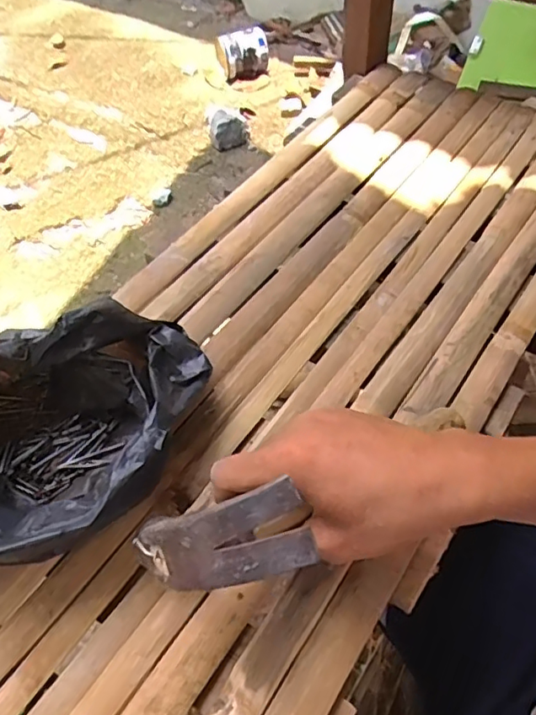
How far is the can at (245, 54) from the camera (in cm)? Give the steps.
Opposite edges: (217, 58), (268, 46)
Actual span ≈ 14.6 cm
Apparent span = √((268 − 217)² + (58 − 46)²) = 52 px
Focal length ≈ 560 px
Depth = focal length × actual span ÷ apparent span = 560 × 14.6 ÷ 52 = 157.2 cm
